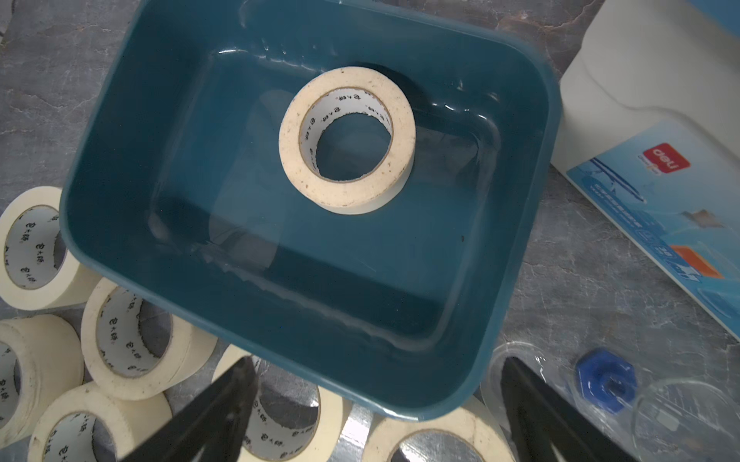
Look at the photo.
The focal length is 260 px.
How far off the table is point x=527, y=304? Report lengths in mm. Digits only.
0
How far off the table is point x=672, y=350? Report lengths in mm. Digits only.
0
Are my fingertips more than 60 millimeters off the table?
yes
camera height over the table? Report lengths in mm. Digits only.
246
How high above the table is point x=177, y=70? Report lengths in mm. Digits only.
35
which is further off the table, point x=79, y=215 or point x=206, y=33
point x=79, y=215
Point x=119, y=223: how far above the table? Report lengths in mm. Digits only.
36
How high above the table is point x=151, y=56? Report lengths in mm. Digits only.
57
